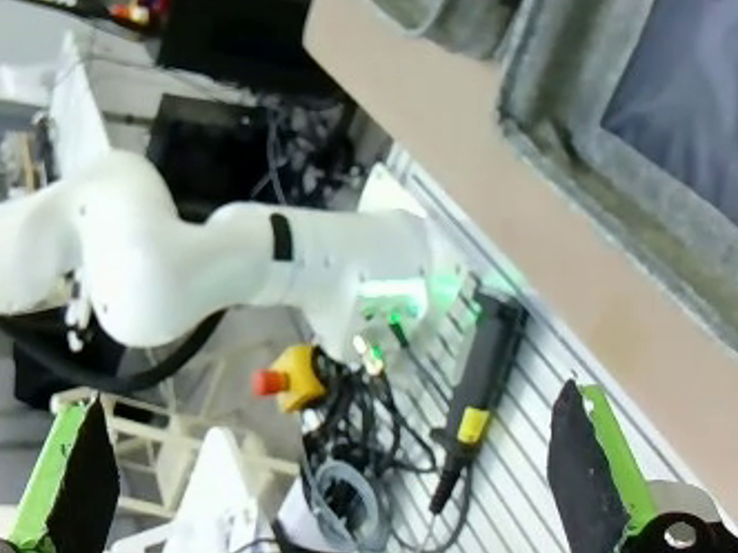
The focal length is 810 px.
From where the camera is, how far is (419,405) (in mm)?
936

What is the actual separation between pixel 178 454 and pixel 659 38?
88.36 inches

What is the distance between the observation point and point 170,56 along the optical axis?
1.826 m

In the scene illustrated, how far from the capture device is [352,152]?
2.610m

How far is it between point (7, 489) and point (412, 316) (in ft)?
11.282

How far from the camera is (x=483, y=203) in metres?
0.665

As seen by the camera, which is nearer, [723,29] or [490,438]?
[723,29]

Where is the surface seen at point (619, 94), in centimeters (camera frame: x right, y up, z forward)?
(17.4, 12.1, 53.6)

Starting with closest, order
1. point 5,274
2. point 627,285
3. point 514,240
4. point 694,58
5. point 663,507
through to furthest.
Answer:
point 663,507 → point 694,58 → point 627,285 → point 514,240 → point 5,274

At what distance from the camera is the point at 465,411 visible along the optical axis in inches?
33.16

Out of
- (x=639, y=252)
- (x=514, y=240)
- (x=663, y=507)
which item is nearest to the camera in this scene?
(x=663, y=507)

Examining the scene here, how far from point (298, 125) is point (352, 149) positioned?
1.084 ft

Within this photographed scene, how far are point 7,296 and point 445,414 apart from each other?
1.525ft

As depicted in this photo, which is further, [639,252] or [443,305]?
[443,305]

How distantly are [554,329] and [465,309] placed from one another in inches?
4.81

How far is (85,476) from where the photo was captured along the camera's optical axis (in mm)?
125

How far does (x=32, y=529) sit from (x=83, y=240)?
711mm

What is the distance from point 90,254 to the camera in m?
0.768

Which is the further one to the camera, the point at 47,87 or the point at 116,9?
the point at 47,87

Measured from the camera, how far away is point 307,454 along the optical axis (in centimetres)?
112.3

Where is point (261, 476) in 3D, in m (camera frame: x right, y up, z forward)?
(-0.153, -0.296, 1.174)

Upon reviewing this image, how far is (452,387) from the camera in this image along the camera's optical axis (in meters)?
0.887

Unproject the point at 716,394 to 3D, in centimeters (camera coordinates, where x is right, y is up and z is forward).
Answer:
(21.2, -7.4, 46.5)
